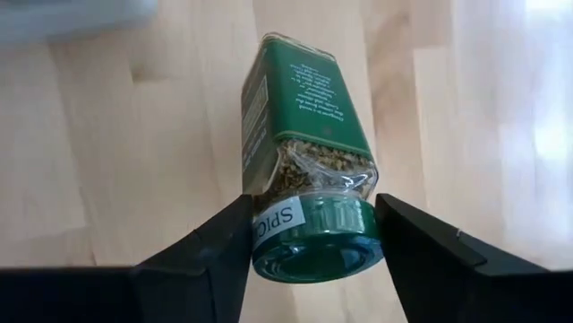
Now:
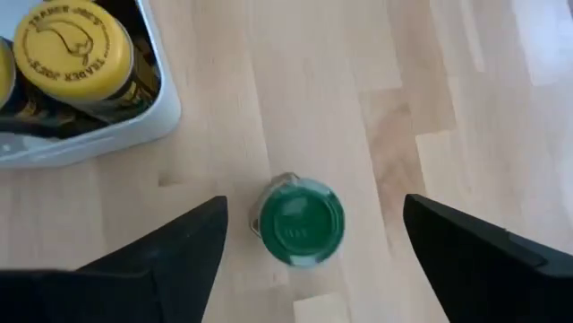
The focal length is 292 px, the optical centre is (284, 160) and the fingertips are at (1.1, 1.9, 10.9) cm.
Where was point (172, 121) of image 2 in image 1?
[147, 2]
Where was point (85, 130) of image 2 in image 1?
out of view
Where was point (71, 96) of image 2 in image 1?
out of view
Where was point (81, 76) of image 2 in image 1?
out of view
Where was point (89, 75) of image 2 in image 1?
out of view
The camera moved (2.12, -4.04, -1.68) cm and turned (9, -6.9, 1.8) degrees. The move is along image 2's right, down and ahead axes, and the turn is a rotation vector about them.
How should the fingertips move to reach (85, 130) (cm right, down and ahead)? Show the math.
In image 1: out of view, so can't triangulate
Depth ≈ 20.8 cm
Right of the camera ≈ -14.4 cm
Down from the camera ≈ -2.2 cm
Offset = (right, down, depth) − fingertips = (-14.4, -2.2, 20.8) − (1.1, 1.9, 10.9) = (-15.5, -4.1, 9.9) cm
Between the fingers? no
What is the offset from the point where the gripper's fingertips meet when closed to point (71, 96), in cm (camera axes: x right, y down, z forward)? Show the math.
In image 1: out of view, so can't triangulate
Depth ≈ 13.7 cm
Right of the camera ≈ -10.2 cm
Down from the camera ≈ -3.0 cm
Offset = (right, down, depth) − fingertips = (-10.2, -3.0, 13.7) − (1.1, 1.9, 10.9) = (-11.3, -4.9, 2.8) cm
Between the fingers? no
